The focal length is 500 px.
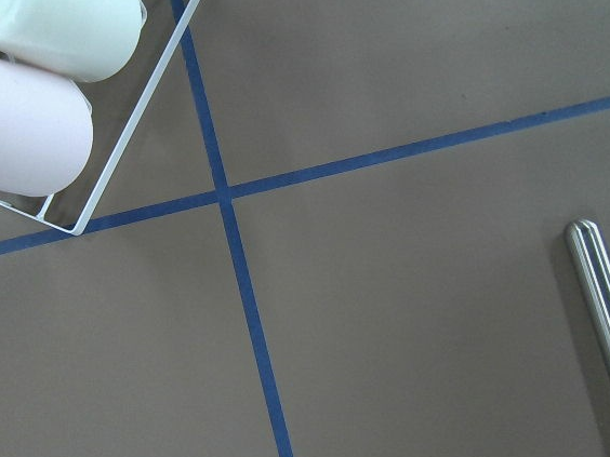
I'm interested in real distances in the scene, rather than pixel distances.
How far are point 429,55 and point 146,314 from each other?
300 mm

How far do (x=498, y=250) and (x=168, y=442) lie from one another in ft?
0.926

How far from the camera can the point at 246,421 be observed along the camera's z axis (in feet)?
1.177

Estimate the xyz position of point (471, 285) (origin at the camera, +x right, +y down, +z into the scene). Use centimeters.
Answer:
(12.6, 4.3, 38.4)

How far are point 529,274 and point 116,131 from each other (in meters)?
0.334

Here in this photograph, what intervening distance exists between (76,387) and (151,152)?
0.180m

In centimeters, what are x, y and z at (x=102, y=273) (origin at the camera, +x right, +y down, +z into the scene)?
(-14.9, 3.3, 36.7)

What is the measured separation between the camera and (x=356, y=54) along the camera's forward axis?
15.98 inches

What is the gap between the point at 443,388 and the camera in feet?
1.218

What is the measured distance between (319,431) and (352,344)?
0.218ft

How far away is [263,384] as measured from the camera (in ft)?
1.192

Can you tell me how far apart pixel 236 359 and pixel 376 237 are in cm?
13.9

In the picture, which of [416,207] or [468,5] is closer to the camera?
[416,207]

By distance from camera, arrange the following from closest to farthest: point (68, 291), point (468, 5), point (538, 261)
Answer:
point (68, 291), point (538, 261), point (468, 5)

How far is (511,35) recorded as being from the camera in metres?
0.418

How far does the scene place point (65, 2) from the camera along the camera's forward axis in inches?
9.93

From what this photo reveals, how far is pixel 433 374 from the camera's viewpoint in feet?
1.221

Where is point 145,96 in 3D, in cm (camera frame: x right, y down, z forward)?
(-12.3, -10.2, 38.7)

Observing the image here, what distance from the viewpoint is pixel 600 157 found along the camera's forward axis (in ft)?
1.333

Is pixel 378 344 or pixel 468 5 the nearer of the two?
pixel 378 344

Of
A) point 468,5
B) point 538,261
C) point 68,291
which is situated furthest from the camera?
point 468,5

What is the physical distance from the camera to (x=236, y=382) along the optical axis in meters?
0.362

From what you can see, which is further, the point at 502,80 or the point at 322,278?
the point at 502,80
